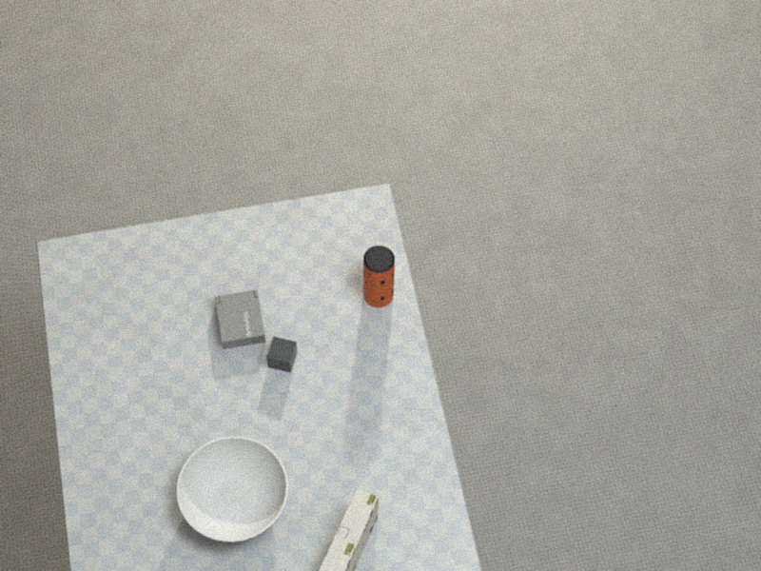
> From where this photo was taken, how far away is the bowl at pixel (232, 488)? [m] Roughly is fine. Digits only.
2.4
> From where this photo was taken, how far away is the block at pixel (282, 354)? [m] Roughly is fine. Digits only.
2.5
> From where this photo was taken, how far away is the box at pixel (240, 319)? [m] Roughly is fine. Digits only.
2.5
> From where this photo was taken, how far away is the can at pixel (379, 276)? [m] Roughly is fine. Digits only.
2.5
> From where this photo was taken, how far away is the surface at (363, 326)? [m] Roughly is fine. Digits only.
2.6
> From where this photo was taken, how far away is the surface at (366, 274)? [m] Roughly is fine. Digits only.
2.5
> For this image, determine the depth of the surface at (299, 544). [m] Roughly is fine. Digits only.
2.4
